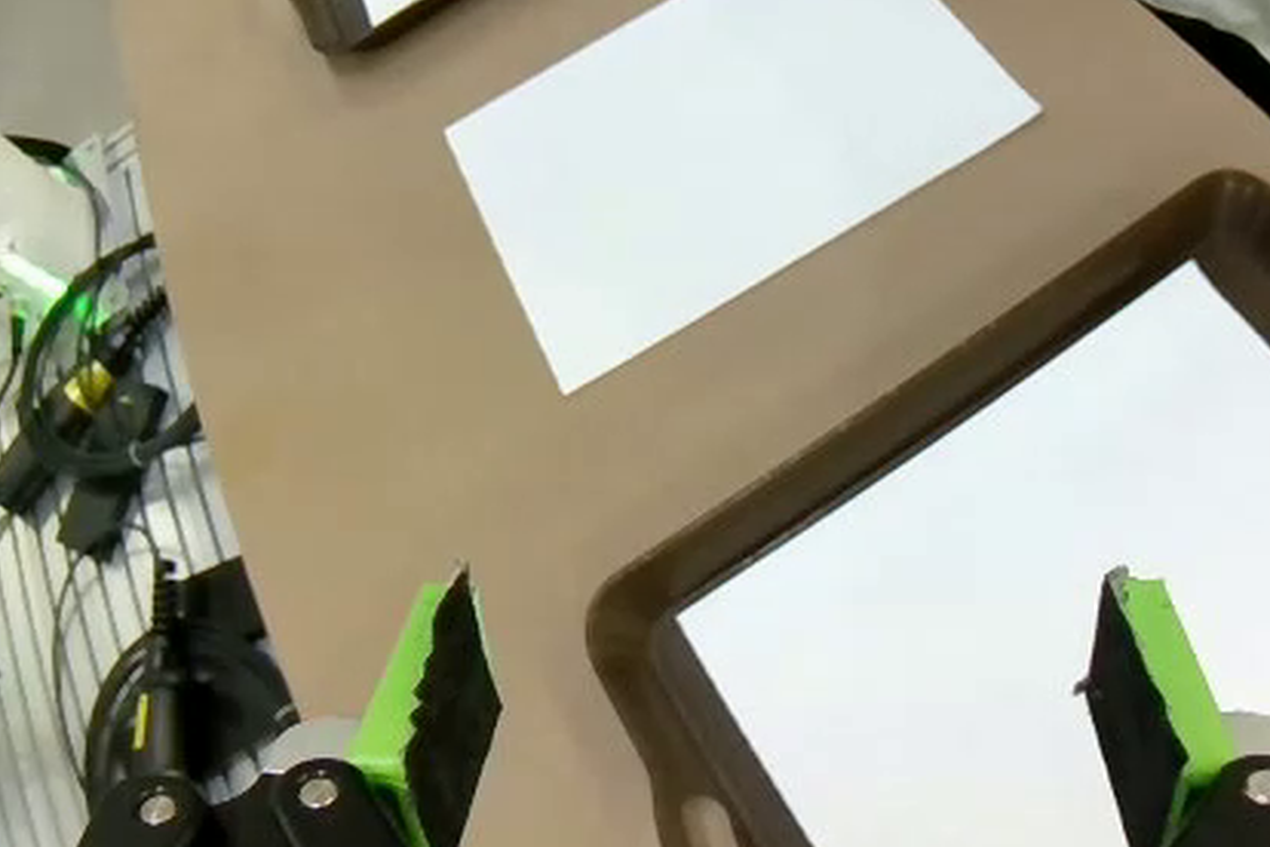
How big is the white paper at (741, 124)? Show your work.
Physical span ≈ 29.3 cm
Edge pixels: (503, 264), (943, 7)
Apparent span = √((943 - 503)² + (264 - 7)²) = 510 px
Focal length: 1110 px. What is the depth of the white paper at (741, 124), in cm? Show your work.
Distance from the camera = focal length × physical span / apparent span = 1110 × 29.3 / 510 = 63.8 cm
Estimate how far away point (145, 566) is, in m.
0.72
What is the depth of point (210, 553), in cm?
71.9
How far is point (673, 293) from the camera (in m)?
0.58
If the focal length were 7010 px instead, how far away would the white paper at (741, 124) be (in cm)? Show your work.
Distance from the camera = focal length × physical span / apparent span = 7010 × 29.3 / 510 = 402.7 cm
